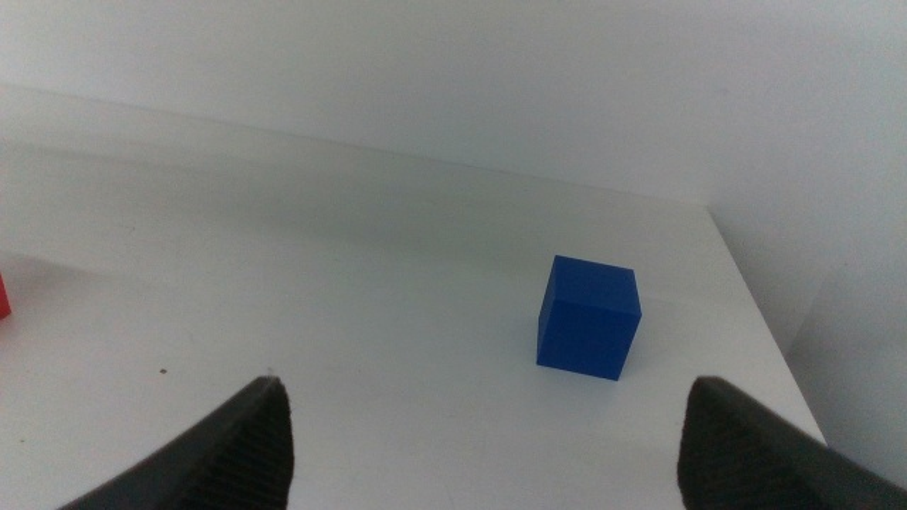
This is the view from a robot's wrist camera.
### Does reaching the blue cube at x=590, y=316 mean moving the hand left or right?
right

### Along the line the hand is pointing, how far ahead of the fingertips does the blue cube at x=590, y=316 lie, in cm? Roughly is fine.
Around 23 centimeters forward.

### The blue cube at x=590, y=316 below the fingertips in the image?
No.

